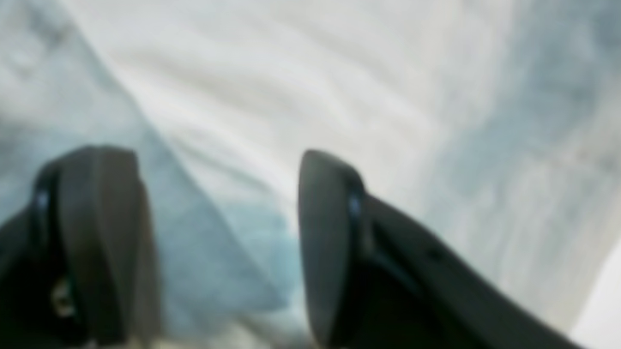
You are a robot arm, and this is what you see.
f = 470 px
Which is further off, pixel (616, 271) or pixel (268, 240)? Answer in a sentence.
As for pixel (616, 271) and pixel (268, 240), the farther away is pixel (616, 271).
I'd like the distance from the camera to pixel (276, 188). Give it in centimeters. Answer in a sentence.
In this image, the depth of pixel (276, 188) is roughly 13.9 centimeters.
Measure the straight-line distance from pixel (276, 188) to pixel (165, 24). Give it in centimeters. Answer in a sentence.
From pixel (276, 188) to pixel (165, 24) it is 5.6 centimeters.
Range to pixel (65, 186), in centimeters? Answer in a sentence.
From the viewpoint of this photo, pixel (65, 186) is 7.6 centimeters away.
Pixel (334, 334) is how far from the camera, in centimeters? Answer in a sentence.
Pixel (334, 334) is at a depth of 9.1 centimeters.
